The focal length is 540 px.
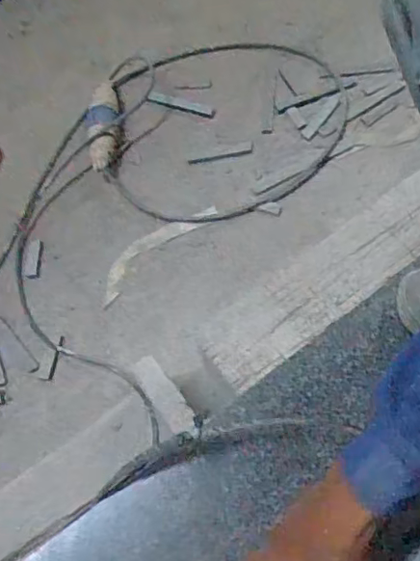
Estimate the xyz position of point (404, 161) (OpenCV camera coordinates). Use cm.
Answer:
(31.9, -19.5, 88.4)

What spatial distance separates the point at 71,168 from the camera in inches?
34.40

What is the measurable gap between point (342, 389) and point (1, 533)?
459mm

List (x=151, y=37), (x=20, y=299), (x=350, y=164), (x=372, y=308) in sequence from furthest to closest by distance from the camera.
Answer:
(x=151, y=37), (x=350, y=164), (x=20, y=299), (x=372, y=308)

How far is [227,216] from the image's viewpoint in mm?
853

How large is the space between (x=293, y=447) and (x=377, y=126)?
58.7 cm

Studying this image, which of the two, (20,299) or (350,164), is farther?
(350,164)

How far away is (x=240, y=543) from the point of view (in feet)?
1.783

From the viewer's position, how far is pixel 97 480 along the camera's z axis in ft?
2.287

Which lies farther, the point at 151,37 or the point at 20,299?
the point at 151,37

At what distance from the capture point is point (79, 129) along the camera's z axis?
86.2 cm

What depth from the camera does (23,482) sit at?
712mm

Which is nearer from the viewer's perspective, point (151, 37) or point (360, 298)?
point (360, 298)

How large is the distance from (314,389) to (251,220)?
339 millimetres

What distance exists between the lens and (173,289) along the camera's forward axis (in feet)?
2.688

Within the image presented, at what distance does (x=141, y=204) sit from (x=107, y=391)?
0.988 feet

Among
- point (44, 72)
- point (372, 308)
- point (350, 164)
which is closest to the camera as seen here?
point (372, 308)

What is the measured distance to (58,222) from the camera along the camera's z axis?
86.1cm

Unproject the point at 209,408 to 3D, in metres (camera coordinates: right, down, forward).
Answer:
(-0.001, 0.173, 0.730)

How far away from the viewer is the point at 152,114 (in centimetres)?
91.7

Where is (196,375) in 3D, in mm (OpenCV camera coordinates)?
(-19, 133, 758)

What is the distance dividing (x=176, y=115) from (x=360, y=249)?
416 mm

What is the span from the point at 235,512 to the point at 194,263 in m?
0.389
